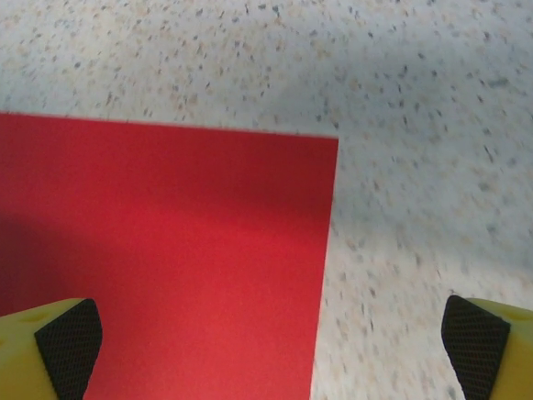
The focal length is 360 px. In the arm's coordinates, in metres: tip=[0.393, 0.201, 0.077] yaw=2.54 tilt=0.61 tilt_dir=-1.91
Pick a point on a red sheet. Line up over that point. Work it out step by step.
Red sheet: at (193, 230)
Spot straight below the gripper: (298, 280)
Gap right in the picture ≈ -0.049 m
Gap up in the picture ≈ 0.022 m
Picture right, in the arm's axes = (cos(yaw), sin(yaw)) = (cos(2.54), sin(2.54)) = (-0.824, 0.566)
Picture up, in the arm's axes = (-sin(yaw), cos(yaw)) = (-0.566, -0.824)
Move = gap right * picture right + gap up * picture up = -0.049 * (-0.824, 0.566) + 0.022 * (-0.566, -0.824) = (0.028, -0.046) m
New position = tip + move = (0.393, 0.201) + (0.028, -0.046) = (0.421, 0.155) m
Distance to move = sqrt(0.028^2 + (-0.046)^2) = 0.054 m
Lined up before the move (within 0.02 m)? 0.054 >= 0.02, so no
